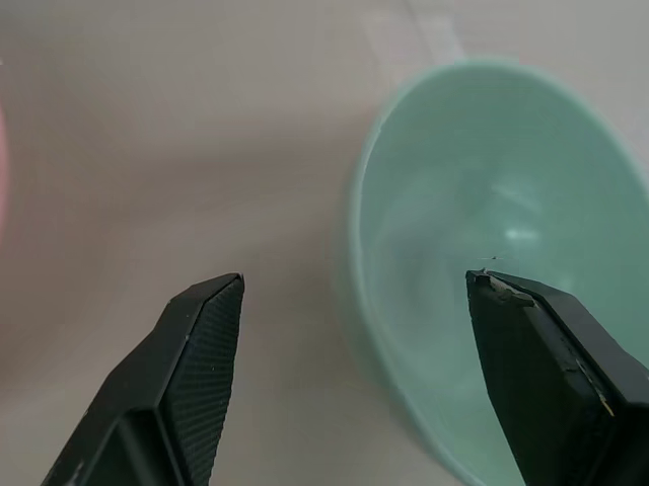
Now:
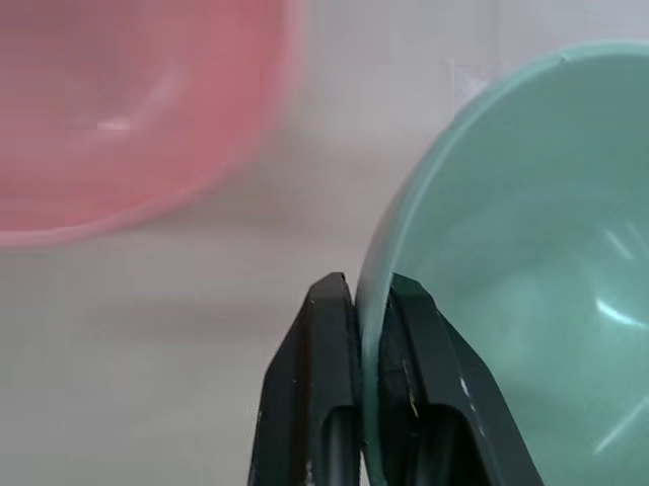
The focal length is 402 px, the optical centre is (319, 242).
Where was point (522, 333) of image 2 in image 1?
hidden
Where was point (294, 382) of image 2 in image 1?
on the gripper
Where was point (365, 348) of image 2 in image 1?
moved
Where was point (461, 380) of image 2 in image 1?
on the gripper
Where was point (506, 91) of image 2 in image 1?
moved
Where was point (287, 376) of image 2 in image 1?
on the gripper
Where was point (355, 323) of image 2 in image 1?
on the gripper
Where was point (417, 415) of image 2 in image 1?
on the gripper
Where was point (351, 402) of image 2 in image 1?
on the gripper
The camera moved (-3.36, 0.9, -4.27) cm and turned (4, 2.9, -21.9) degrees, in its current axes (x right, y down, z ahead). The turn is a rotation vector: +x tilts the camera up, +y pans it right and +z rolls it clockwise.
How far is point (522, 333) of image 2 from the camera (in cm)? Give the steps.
In image 1: hidden, so can't triangulate
Depth by eye: about 13.0 cm
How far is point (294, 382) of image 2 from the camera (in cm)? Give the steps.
In image 1: it moves with the camera, so can't triangulate
Depth by eye: about 6.2 cm
